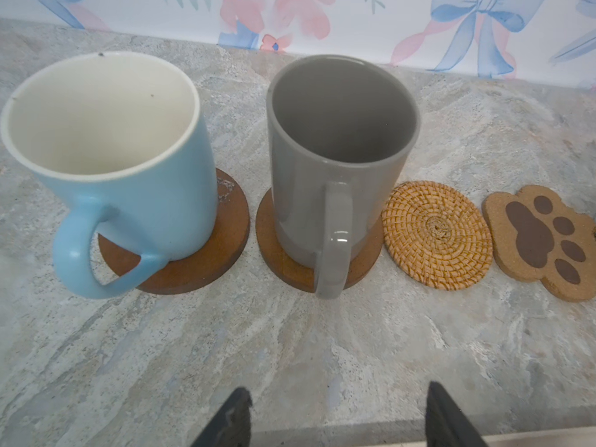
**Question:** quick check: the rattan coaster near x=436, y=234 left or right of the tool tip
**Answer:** right

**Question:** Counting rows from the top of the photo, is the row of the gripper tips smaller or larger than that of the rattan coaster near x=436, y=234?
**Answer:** larger

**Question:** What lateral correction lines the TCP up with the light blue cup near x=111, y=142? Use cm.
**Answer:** 13.6 to the left

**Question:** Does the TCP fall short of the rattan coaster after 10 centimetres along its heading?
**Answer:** yep

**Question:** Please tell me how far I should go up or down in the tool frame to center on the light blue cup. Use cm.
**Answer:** 5.0 up

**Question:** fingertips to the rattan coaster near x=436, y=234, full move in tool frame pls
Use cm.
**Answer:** 9.8 to the right, 3.8 down and 18.1 forward

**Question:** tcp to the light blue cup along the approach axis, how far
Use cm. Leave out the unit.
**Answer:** 13.0

